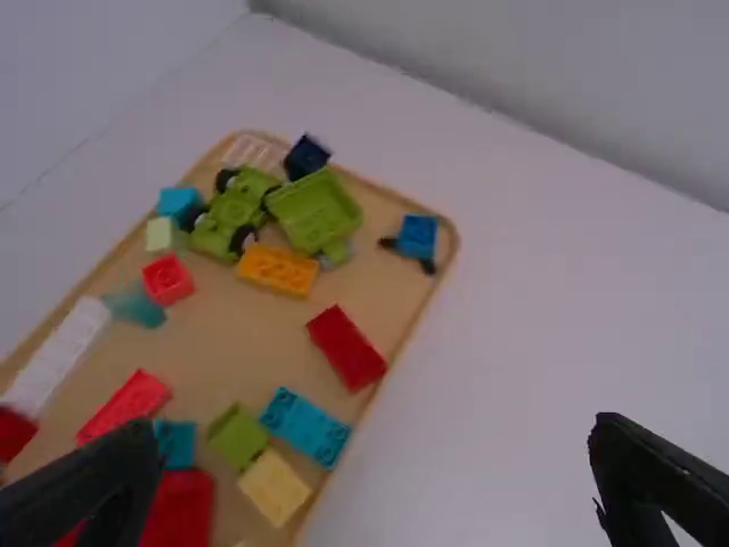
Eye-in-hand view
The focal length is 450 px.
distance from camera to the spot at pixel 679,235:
43.1 centimeters
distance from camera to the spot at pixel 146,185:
44.1 centimeters
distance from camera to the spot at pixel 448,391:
35.3 centimeters
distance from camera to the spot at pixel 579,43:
42.1 centimeters
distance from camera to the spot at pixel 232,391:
34.6 centimeters
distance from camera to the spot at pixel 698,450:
33.7 centimeters
